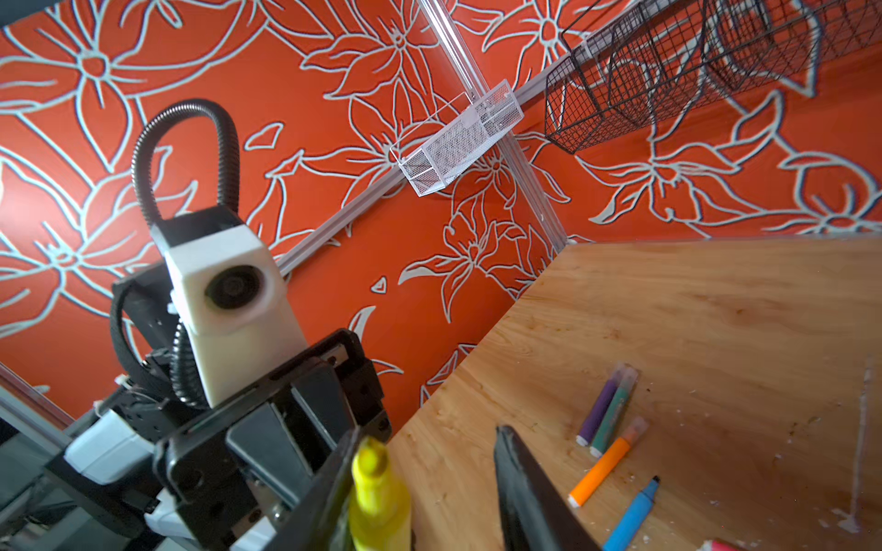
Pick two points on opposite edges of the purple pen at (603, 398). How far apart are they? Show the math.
True span ≈ 13.6 cm
Endpoints: (581, 445), (621, 364)
Apparent span = sqrt((621 - 581)^2 + (445 - 364)^2) = 90 px
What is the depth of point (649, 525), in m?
0.321
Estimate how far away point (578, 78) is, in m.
0.581
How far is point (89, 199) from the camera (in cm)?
51.8
